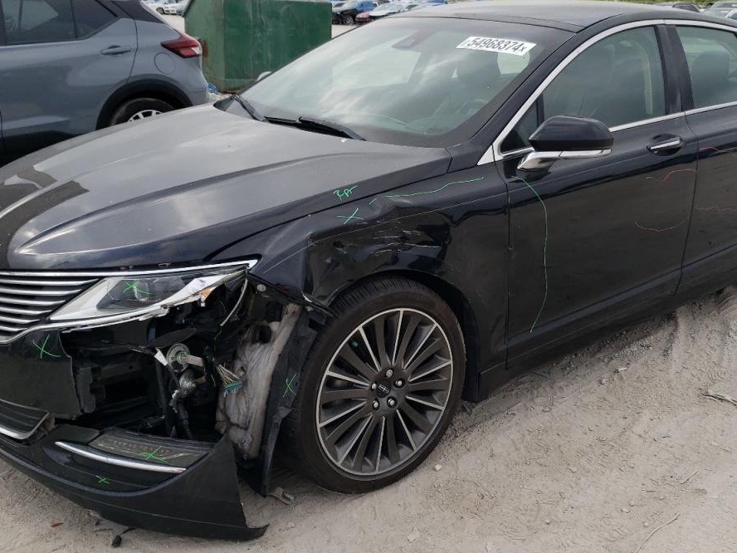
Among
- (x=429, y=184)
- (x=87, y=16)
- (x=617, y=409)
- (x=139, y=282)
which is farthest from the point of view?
(x=87, y=16)

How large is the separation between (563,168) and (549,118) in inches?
8.9

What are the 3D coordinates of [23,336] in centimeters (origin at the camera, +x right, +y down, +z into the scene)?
(-102, 18, 260)

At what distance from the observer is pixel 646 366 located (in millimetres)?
4081

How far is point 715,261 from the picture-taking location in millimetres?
4211

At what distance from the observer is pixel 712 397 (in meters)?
3.80

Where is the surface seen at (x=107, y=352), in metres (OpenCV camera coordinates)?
(-0.77, 0.22, 2.58)

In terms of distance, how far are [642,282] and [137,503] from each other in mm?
2386

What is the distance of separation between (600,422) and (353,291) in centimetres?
140

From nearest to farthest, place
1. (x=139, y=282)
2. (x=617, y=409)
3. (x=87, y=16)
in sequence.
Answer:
(x=139, y=282), (x=617, y=409), (x=87, y=16)

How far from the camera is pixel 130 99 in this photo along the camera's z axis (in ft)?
23.3

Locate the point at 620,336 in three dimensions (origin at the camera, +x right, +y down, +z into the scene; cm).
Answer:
(132, 32, 441)

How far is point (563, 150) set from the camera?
3.07 meters

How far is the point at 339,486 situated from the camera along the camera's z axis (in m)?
2.99

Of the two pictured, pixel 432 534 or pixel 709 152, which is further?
pixel 709 152

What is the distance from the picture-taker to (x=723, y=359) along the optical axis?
13.7 feet

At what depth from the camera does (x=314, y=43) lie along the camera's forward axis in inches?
494

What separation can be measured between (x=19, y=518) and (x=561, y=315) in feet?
7.04

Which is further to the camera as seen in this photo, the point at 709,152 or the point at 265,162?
the point at 709,152

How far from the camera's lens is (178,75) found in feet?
23.6

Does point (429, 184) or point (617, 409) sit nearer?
point (429, 184)

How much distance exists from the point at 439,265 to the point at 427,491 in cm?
83

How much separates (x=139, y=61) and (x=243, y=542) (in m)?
5.15
